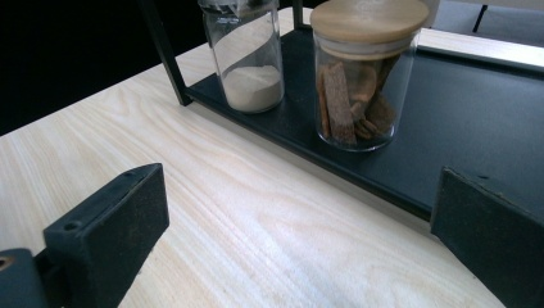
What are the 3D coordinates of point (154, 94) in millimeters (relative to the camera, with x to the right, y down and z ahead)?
(-136, -69, 323)

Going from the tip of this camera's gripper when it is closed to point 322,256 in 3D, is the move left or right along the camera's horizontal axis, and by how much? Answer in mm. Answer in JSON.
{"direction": "right", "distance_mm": 21}

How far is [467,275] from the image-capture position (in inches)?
5.73

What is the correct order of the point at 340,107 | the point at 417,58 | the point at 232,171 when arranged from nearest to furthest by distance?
the point at 340,107
the point at 232,171
the point at 417,58

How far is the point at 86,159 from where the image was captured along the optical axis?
0.25 m

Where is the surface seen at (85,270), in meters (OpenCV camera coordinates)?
(-0.033, 0.020, 0.049)

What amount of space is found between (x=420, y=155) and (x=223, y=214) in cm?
14.4

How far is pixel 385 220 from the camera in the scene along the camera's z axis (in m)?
0.17

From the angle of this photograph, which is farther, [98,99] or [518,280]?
[98,99]

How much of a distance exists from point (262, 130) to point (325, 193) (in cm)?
7.4

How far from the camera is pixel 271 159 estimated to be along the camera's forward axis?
0.22 meters

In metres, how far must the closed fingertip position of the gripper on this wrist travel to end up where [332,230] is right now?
0.08

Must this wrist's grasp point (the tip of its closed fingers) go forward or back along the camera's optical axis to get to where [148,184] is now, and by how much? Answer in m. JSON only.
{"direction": "back", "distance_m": 0.042}

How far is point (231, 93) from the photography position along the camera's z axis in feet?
0.79

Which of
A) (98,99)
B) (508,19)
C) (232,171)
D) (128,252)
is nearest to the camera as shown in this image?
(128,252)

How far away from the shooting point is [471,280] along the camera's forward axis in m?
0.14

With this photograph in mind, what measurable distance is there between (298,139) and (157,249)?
128mm

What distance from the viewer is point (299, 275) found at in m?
0.15

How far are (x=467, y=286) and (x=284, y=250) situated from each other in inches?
3.81

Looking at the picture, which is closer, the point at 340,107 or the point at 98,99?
the point at 340,107

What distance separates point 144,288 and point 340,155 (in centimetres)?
15.3

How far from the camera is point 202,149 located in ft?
0.80

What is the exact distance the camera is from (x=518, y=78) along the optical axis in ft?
0.80

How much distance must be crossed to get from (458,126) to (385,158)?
6.9 cm

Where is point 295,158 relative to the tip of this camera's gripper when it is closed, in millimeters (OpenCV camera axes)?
(10, -3, 110)

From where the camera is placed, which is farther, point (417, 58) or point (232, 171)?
point (417, 58)

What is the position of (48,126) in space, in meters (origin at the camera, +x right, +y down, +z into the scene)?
(-0.240, -0.030, 0.297)
